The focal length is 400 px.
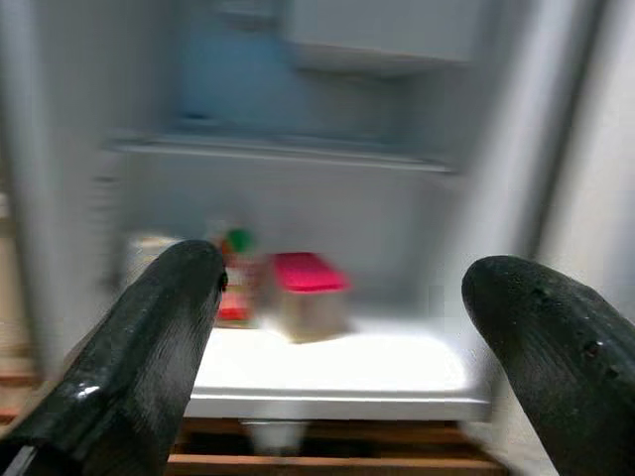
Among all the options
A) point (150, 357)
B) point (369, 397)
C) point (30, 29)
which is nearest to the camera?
point (150, 357)

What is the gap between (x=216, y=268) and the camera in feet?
0.310

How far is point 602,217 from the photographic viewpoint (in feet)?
0.762

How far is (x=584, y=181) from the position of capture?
0.789ft

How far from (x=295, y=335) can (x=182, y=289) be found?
34.2 cm

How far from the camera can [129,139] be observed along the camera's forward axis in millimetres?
401

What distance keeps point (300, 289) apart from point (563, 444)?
1.067ft

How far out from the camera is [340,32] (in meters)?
0.351

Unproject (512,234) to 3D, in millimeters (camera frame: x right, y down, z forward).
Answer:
(156, 0, 322)

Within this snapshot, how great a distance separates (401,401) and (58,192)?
32.9cm

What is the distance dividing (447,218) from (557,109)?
158mm

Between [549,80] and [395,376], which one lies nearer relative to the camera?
[549,80]

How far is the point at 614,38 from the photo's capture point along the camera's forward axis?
0.770 ft

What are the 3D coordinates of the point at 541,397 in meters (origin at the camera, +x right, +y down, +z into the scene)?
(0.042, 0.030, 0.075)

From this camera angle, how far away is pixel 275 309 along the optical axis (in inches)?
16.93

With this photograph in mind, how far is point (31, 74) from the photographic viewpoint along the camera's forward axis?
264mm

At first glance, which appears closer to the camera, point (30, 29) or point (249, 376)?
point (30, 29)

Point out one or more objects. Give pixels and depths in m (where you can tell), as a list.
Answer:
- pink-red lid [309, 273]: 0.420 m
- open fridge [327, 199]
- pale carton [147, 260]
- wire shelf [289, 151]
